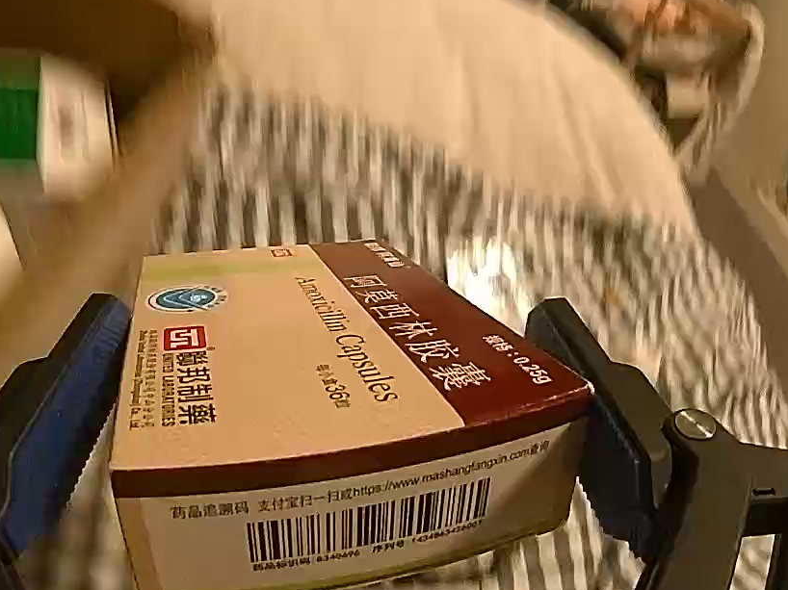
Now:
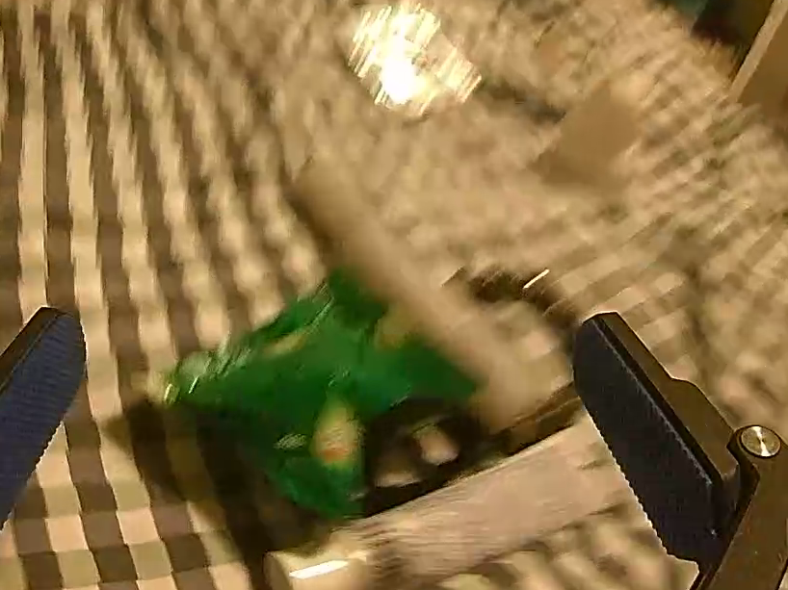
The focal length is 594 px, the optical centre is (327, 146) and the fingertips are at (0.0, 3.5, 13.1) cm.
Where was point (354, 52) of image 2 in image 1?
[449, 269]
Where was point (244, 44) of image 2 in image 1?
[371, 246]
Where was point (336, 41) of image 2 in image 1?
[443, 258]
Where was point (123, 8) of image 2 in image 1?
[285, 197]
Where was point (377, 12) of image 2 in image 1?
[474, 241]
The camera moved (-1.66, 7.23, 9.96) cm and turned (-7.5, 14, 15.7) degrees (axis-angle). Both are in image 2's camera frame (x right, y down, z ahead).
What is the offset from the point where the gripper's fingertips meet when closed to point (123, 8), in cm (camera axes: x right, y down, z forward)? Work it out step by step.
In image 1: (285, 197)
Lens distortion: small
With the camera's turn undone = (285, 197) rotated by (7.5, -14, -15.7) degrees = (141, 151)
Disparity in y = 151 - 8 = 143 px
Pixels from centre = 151 - 146 = 5 px
Depth = (focal length * move down - pixels from centre * move ahead) / disparity = (594 * 7.23 - 5 * 9.96) / 143 = (4294.62 - 49.8) / 143 = 4244.82 / 143 = 29.7 cm
Right of the camera: about -10.9 cm
Down from the camera: about -7.4 cm
From the fingertips = (right, down, depth) - fingertips = (-10.9, -7.4, 29.7) - (0.0, 3.5, 13.1) = (-10.9, -10.9, 16.6) cm
Between the fingers? no
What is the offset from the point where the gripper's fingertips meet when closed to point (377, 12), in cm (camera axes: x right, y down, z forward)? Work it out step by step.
In image 1: (474, 241)
Lens distortion: small
With the camera's turn undone = (474, 241) rotated by (7.5, -14, -15.7) degrees = (336, 139)
Disparity in y = 139 - 12 = 127 px
Pixels from centre = 139 - 146 = -7 px
Depth = (focal length * move down - pixels from centre * move ahead) / disparity = (594 * 7.23 - (-7) * 9.96) / 127 = (4294.62 - (-69.72)) / 127 = 4364.34 / 127 = 34.4 cm
Right of the camera: about 2.9 cm
Down from the camera: about -7.9 cm
From the fingertips = (right, down, depth) - fingertips = (2.9, -7.9, 34.4) - (0.0, 3.5, 13.1) = (2.9, -11.4, 21.3) cm
Between the fingers? no
